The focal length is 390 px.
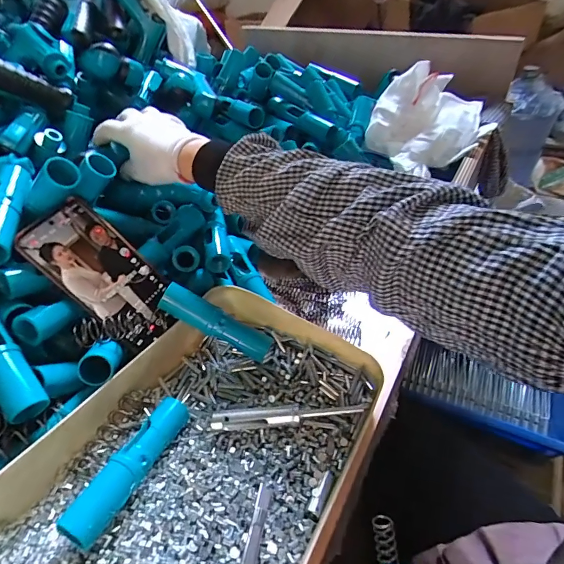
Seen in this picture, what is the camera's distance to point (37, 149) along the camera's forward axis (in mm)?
479

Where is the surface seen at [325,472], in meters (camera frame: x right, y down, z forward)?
(0.035, 0.152, 0.316)

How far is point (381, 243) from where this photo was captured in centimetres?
28.0

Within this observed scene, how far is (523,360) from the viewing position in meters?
0.238

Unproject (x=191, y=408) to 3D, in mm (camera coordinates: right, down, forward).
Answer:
(-90, 125, 390)

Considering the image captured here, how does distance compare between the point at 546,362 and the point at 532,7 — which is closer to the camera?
the point at 546,362

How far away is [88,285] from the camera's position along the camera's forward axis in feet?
1.251

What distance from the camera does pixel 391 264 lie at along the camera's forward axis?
0.902 ft

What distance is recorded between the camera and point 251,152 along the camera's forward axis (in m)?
0.382

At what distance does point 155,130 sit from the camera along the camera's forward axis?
48.1 cm

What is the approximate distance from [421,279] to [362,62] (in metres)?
0.684

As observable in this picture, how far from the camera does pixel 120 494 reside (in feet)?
0.959

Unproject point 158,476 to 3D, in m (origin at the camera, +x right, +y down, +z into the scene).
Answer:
(-0.102, 0.160, 0.325)

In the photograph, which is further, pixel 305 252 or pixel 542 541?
pixel 542 541

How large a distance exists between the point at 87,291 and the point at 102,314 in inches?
1.02

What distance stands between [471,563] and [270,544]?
0.951 feet

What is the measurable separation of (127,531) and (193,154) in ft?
1.107

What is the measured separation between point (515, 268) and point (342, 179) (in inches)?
5.74

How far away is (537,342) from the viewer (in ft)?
0.737

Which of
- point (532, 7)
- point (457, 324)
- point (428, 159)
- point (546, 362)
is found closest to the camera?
point (546, 362)

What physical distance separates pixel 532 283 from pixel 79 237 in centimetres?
37.9

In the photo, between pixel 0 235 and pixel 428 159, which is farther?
pixel 428 159

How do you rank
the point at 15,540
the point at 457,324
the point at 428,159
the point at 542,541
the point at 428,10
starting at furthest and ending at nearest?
the point at 428,10
the point at 428,159
the point at 542,541
the point at 15,540
the point at 457,324
